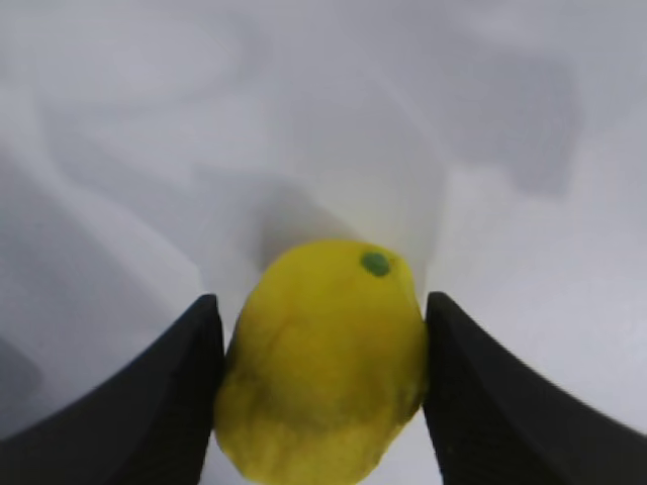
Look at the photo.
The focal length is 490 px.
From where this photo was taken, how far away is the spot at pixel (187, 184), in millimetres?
About 136 millimetres from the camera.

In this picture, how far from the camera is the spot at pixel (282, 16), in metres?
Depth: 0.114 metres.

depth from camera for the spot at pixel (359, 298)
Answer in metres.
That's 0.103 metres.

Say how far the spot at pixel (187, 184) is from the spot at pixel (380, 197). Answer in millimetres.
Somewhere around 53 millimetres.

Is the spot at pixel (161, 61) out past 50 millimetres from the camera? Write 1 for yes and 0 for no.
1

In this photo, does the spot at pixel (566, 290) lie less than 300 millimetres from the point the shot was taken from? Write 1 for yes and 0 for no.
1

